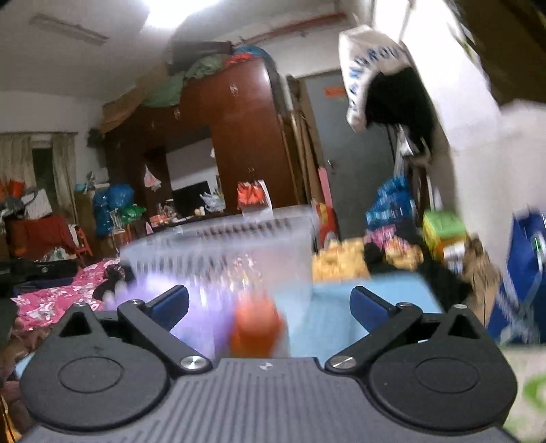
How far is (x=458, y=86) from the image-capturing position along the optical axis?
66.2 cm

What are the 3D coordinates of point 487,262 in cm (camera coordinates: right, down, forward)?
(80.0, 12.7, 68.0)

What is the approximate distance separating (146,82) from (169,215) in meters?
1.891

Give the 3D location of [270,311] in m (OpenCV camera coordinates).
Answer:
(0.000, 0.063, 0.186)

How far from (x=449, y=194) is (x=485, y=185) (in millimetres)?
396

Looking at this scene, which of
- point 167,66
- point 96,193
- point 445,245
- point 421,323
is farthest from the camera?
point 96,193

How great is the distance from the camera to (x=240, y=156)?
2.568 m

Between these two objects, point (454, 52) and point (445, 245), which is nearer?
point (454, 52)

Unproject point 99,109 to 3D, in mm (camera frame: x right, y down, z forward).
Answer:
(-2979, -2060, 3330)

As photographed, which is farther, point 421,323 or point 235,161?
point 235,161

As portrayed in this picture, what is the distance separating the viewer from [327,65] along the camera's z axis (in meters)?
2.551

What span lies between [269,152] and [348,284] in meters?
2.242

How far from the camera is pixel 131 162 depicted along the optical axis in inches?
119.70

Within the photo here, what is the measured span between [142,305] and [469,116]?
1.071 m

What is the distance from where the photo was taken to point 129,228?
9.312 feet

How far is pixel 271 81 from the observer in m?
2.374

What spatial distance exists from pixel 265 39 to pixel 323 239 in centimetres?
257.9

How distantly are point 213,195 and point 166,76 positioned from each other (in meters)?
1.710

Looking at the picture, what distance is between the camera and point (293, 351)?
258 mm

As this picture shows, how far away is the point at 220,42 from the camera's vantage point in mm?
2542

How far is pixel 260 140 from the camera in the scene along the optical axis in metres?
2.468

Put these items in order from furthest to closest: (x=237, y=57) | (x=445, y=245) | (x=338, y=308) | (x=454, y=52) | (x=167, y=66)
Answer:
(x=167, y=66) > (x=237, y=57) > (x=445, y=245) > (x=454, y=52) > (x=338, y=308)
